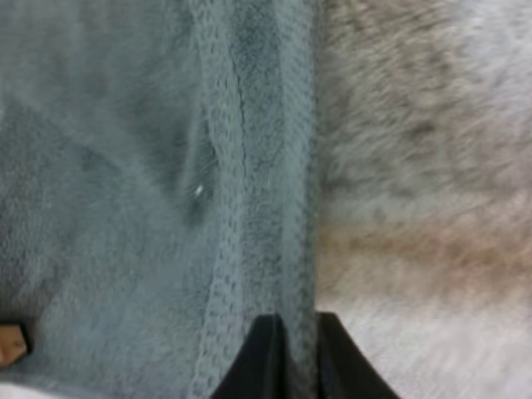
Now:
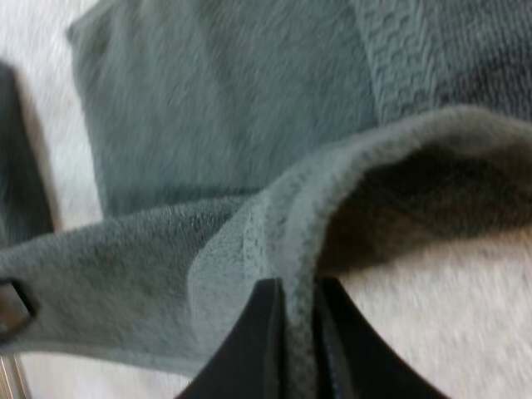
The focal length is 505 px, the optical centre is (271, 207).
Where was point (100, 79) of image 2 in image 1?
out of view
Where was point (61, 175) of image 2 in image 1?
out of view
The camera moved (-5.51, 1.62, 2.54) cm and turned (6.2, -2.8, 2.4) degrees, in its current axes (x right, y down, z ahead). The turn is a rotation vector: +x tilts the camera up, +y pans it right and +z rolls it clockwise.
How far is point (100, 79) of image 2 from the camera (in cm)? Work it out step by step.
In image 1: out of view, so can't triangulate
Depth ≈ 21.4 cm
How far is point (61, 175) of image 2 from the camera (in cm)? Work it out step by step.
In image 1: out of view, so can't triangulate
Depth ≈ 35.4 cm
